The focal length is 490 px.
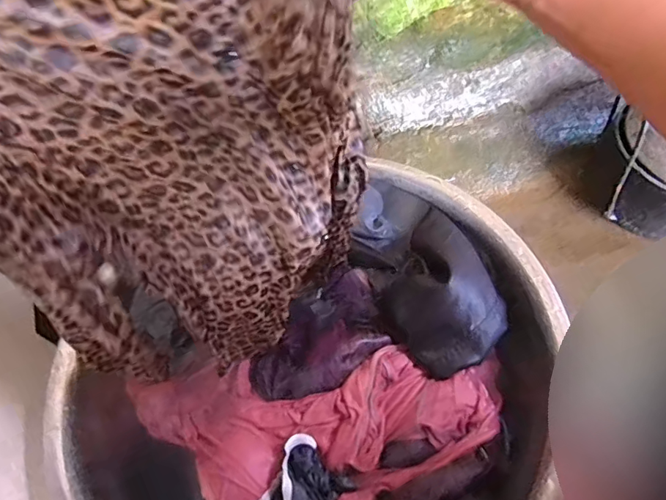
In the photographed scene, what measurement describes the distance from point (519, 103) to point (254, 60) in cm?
74.1

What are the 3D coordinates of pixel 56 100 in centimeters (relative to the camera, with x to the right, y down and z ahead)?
(-19.0, -10.3, 33.6)

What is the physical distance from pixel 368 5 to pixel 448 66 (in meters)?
0.219

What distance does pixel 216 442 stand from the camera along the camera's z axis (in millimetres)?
621

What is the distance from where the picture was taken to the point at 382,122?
3.142 feet

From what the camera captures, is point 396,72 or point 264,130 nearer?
point 264,130

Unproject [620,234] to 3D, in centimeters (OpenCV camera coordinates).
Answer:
(52.2, -2.7, 87.7)

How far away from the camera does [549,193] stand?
949mm

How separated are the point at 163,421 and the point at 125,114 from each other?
45.9 cm

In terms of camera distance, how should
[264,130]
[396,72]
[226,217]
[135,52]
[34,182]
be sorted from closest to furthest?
1. [135,52]
2. [34,182]
3. [264,130]
4. [226,217]
5. [396,72]

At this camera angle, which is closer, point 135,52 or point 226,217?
point 135,52

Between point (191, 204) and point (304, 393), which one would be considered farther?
point (304, 393)

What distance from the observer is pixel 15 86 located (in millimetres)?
318

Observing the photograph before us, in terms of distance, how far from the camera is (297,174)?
47.1cm

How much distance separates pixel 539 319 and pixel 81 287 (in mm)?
552

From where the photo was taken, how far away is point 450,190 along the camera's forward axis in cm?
74.1

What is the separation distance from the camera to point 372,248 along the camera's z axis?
0.746 metres

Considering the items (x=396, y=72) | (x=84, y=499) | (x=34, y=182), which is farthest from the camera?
(x=396, y=72)

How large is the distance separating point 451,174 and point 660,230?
367 millimetres

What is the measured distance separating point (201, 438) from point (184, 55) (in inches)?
18.68

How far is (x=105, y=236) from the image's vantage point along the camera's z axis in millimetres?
432

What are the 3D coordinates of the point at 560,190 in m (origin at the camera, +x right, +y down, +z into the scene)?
(0.446, -0.117, 0.949)

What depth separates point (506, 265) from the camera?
0.699 m
